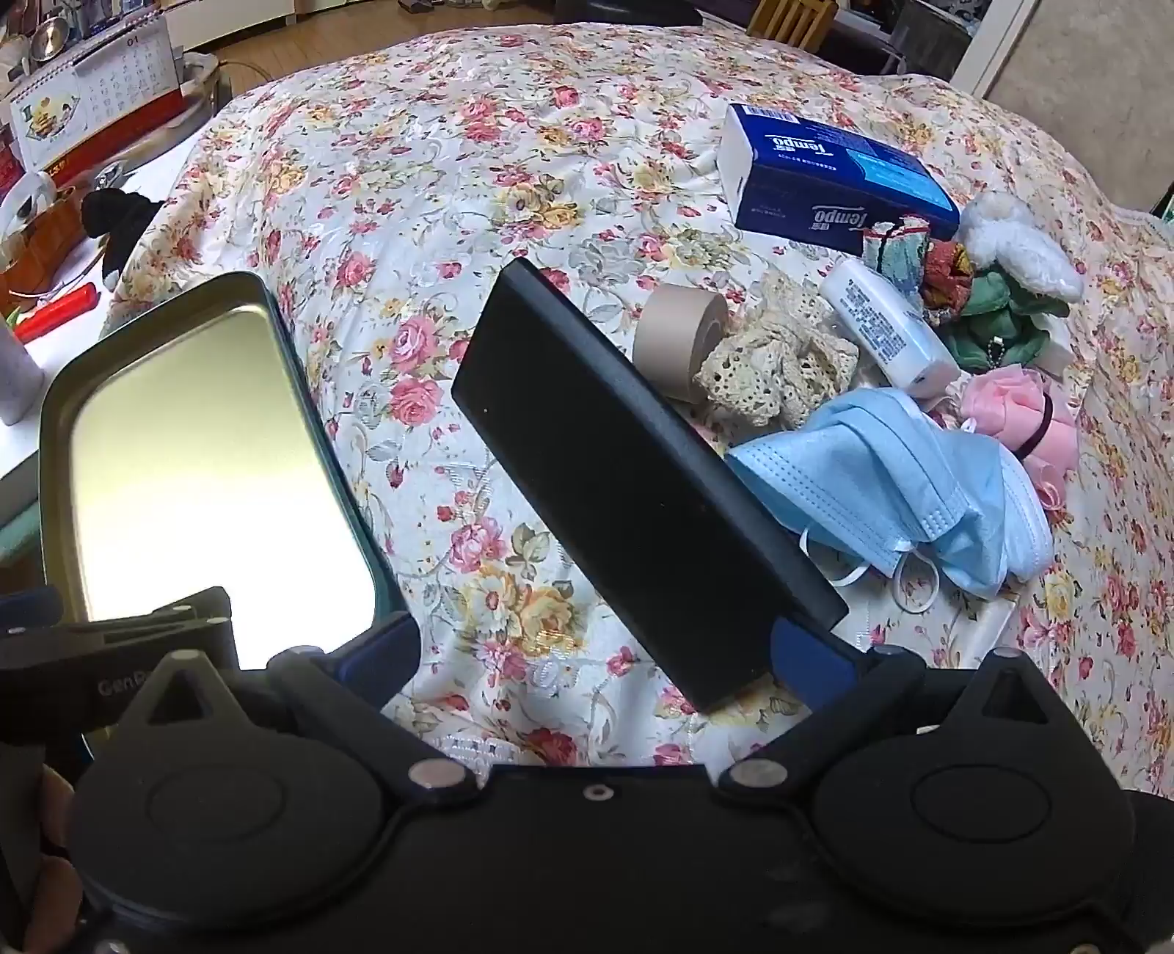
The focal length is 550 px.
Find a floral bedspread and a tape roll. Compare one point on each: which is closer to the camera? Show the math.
Floral bedspread: pixel (376, 187), depth ~ 29.0 cm
Tape roll: pixel (682, 323), depth ~ 19.6 cm
Depths: 19.6 < 29.0
Answer: tape roll
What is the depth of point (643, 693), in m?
0.192
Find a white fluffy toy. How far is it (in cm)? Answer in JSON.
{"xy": [996, 230], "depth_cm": 23.2}
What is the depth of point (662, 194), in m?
0.314
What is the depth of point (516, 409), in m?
0.195
